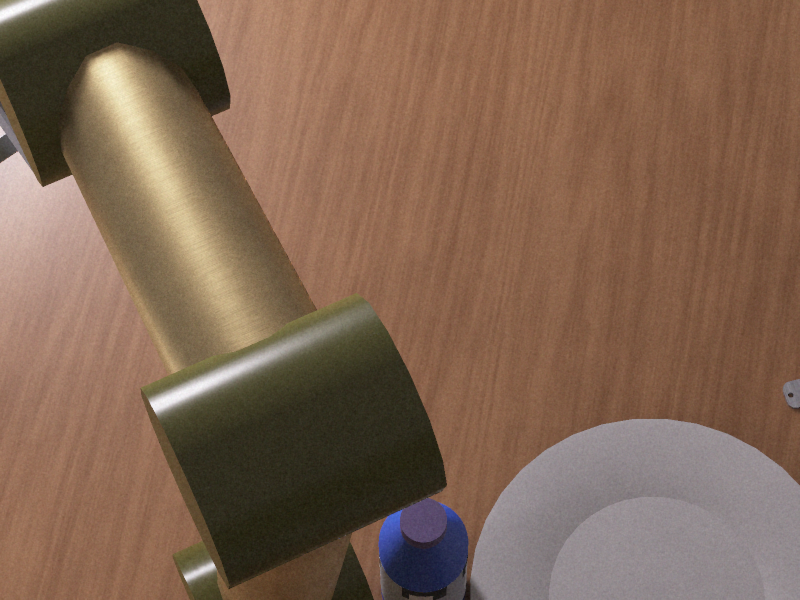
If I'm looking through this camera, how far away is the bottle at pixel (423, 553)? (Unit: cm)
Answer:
144 cm
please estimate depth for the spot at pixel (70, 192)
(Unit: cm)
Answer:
170 cm
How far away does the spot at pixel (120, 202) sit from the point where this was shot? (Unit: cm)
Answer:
98 cm
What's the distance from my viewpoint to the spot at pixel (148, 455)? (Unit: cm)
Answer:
161 cm
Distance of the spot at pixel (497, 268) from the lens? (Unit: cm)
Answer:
167 cm
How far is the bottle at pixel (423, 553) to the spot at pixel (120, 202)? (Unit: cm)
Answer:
52 cm
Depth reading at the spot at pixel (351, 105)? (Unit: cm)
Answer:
173 cm
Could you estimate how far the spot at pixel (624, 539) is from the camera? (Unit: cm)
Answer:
158 cm
